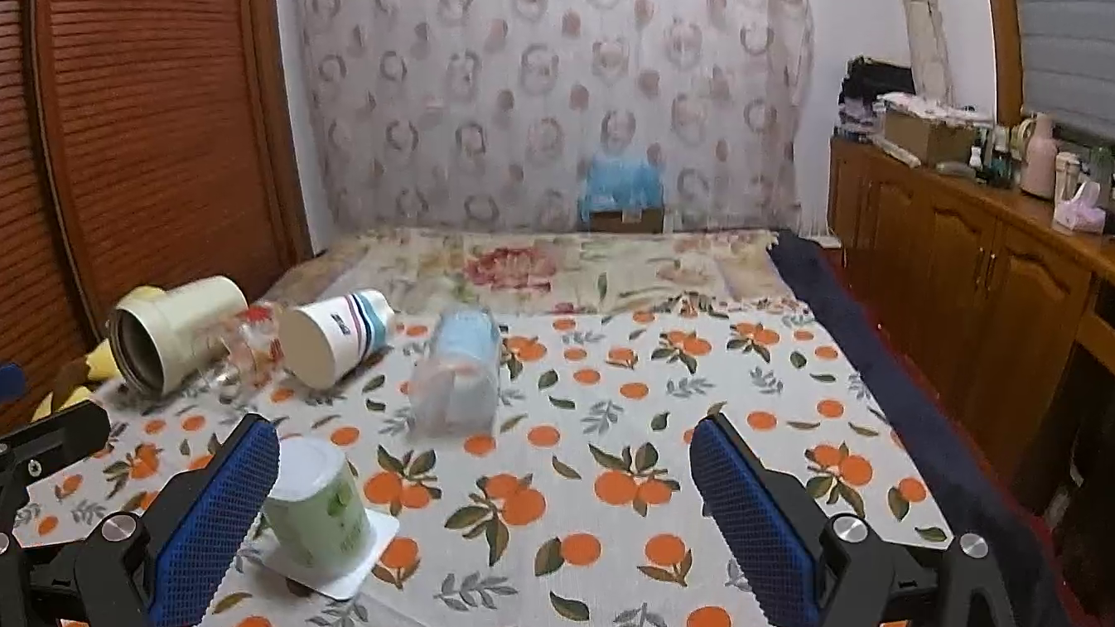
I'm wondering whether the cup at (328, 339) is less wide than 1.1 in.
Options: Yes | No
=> No
